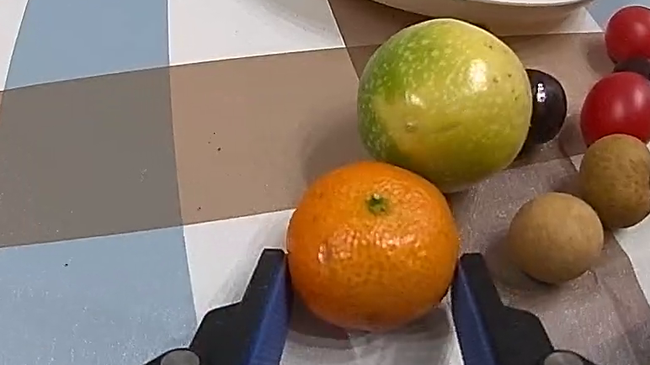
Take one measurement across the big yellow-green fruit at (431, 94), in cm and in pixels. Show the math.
True span ≈ 5.8 cm
Endpoints: (367, 65), (525, 138)
Span in pixels = √((525 − 367)² + (138 − 65)²) = 174 px
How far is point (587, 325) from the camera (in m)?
0.17
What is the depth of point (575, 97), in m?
0.25
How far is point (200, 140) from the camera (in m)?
0.20
